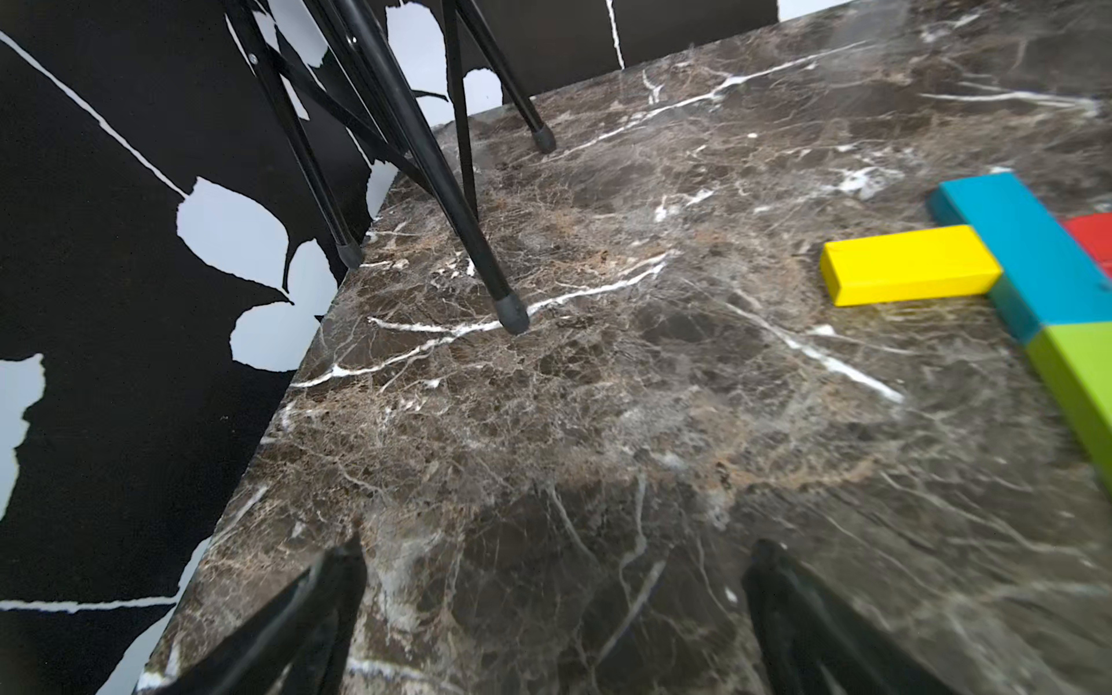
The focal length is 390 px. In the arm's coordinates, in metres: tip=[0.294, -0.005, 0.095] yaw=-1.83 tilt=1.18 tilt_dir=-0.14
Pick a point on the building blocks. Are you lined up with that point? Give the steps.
Building blocks: pixel (909, 270)
Spot straight below the gripper: (603, 607)
Gap right in the image ≈ 0.159 m
Gap up in the image ≈ 0.117 m
Image right, in the arm's axes = (cos(yaw), sin(yaw)) = (cos(-1.83), sin(-1.83)) = (-0.256, -0.967)
Image up, in the arm's axes = (-sin(yaw), cos(yaw)) = (0.967, -0.256)
Move = gap right × image right + gap up × image up = 0.159 × (-0.256, -0.967) + 0.117 × (0.967, -0.256) = (0.072, -0.184) m
New position = tip + move = (0.294, -0.005) + (0.072, -0.184) = (0.366, -0.189) m
Distance to move = √(0.072² + (-0.184)²) = 0.198 m
Lined up (within 0.02 m)? 0.198 ≥ 0.02, so no
